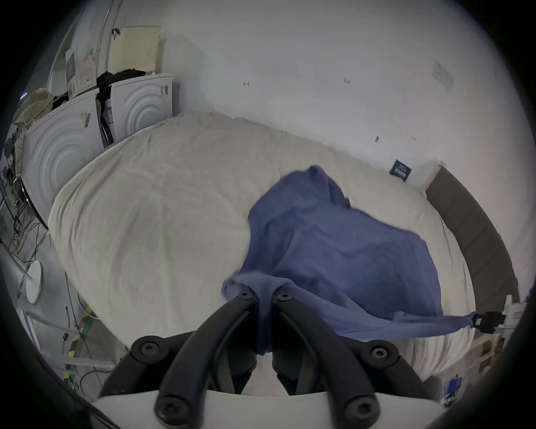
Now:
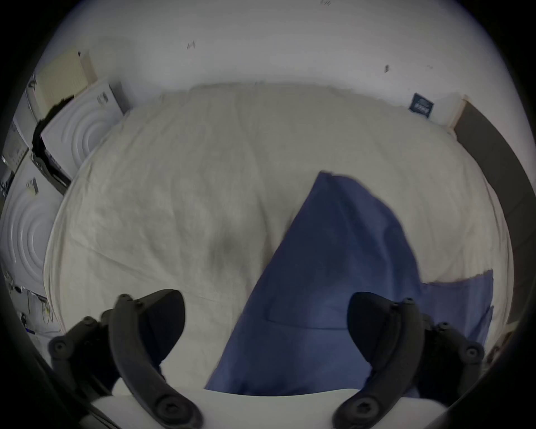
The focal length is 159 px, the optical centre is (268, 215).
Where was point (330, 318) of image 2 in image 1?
[306, 227]
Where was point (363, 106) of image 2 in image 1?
[347, 163]
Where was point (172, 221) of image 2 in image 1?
[234, 181]
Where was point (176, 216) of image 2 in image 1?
[236, 179]
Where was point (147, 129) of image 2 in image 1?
[207, 133]
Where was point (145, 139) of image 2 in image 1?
[207, 138]
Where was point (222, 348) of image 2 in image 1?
[251, 232]
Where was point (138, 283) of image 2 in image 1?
[204, 199]
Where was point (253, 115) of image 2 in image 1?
[279, 151]
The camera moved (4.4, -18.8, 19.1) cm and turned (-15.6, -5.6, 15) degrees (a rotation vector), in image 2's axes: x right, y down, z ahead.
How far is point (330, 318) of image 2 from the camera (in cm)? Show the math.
Same point in image 1: (306, 227)
Lens distortion: too large to triangulate
Estimated depth ≈ 12.6 cm
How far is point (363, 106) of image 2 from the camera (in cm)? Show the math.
Same point in image 1: (347, 163)
Lens distortion: too large to triangulate
Estimated depth ≈ 39.9 cm
